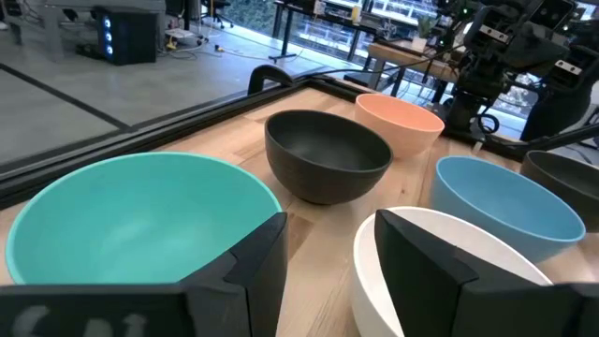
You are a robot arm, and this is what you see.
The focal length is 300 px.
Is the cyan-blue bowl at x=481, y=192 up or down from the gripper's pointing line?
Move down.
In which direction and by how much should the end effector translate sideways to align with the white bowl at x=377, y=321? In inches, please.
For the white bowl at x=377, y=321: 1.3 in right.
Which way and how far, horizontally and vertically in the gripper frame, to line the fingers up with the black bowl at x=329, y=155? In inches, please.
Move the gripper 1.0 in right and 2.5 in down.
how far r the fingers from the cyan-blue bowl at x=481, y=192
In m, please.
My estimate: 0.368 m.
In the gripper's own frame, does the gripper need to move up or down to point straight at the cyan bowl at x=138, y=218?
For pointing at the cyan bowl at x=138, y=218, the required vertical shift in the tool frame is down.
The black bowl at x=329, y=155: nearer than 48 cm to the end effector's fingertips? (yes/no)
yes
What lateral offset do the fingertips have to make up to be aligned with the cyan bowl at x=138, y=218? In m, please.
0.138 m left or so.
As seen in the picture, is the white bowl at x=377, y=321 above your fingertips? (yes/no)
No.
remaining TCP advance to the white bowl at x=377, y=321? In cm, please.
Close to 3.5 cm.
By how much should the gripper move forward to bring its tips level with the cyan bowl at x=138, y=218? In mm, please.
111 mm in the pointing direction.
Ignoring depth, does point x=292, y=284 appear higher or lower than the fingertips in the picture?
In the picture, point x=292, y=284 appears lower than the fingertips.
